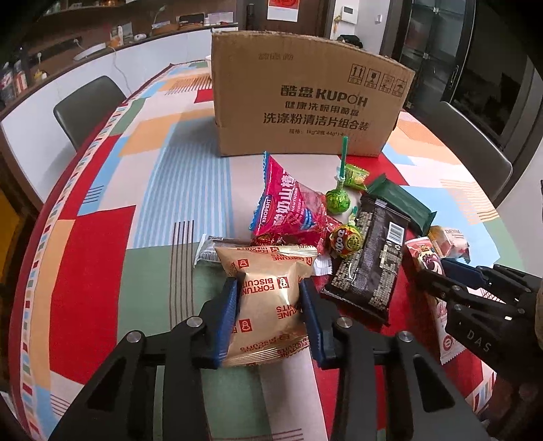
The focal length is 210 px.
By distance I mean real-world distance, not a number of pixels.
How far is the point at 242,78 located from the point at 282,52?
47 mm

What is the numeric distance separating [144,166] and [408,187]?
361 millimetres

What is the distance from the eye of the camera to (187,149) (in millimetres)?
252

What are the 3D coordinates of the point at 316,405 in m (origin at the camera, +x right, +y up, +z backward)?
(0.032, -0.120, -0.103)

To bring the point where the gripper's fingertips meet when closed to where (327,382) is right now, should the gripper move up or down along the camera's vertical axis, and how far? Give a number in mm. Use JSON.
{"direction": "down", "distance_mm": 71}

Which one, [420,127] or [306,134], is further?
[420,127]

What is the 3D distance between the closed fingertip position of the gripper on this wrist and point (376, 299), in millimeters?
84

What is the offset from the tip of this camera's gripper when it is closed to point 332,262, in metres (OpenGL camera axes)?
(0.050, 0.010, -0.028)

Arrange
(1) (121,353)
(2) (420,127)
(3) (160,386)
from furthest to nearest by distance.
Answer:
(2) (420,127), (3) (160,386), (1) (121,353)

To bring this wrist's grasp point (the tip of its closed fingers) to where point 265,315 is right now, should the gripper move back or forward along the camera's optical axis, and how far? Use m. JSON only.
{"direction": "back", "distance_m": 0.030}

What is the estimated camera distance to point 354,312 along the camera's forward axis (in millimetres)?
142

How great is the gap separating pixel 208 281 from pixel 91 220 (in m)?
0.169

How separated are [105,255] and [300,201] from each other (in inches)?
7.31

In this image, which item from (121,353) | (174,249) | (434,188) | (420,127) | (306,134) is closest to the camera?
(121,353)

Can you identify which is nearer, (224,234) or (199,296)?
(199,296)

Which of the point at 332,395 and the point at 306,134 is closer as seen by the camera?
the point at 332,395

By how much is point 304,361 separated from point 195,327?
92mm

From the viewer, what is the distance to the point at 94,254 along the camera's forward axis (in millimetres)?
155

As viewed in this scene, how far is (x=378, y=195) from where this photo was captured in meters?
0.212

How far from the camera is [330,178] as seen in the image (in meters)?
0.231

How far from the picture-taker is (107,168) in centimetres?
23.0

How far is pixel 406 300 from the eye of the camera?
14.9 cm

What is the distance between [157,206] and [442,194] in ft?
1.304

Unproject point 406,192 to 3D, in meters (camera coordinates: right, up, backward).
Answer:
(0.172, 0.048, -0.218)

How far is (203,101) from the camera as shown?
360 mm

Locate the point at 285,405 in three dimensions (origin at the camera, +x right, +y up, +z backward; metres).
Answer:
(0.011, -0.117, -0.104)

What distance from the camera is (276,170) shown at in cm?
13.1
